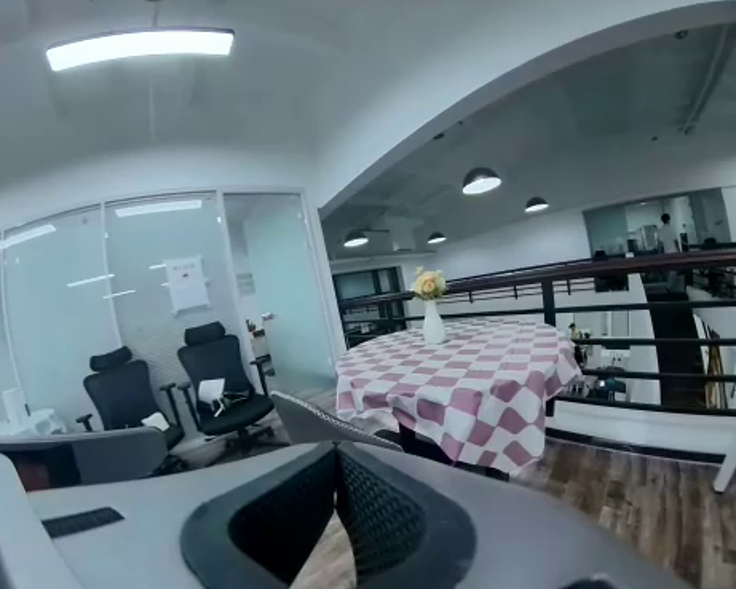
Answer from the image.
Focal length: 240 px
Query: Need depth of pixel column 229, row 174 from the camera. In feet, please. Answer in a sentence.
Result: The camera is separated from pixel column 229, row 174 by 7.0 feet.
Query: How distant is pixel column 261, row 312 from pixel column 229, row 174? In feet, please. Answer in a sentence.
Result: In the real scene, pixel column 229, row 174 and pixel column 261, row 312 are separated by 4.9 feet, point to point.
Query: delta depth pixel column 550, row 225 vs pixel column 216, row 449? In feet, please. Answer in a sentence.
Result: Relative to the camera, pixel column 550, row 225 is deeper than pixel column 216, row 449 by 11.5 feet.
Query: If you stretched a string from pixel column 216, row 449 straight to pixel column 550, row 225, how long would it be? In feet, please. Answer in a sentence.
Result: The distance separating pixel column 216, row 449 and pixel column 550, row 225 is roughly 23.6 feet.
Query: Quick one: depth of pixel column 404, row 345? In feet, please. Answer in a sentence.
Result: The range from the camera to pixel column 404, row 345 is 3.8 feet.
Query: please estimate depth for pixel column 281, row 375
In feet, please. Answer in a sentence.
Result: The distance from the camera to pixel column 281, row 375 comes out to 9.1 feet.
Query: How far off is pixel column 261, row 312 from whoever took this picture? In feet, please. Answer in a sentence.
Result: Along the camera's viewing axis, pixel column 261, row 312 is 7.7 feet out.
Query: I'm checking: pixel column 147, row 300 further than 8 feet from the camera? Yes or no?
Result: No.
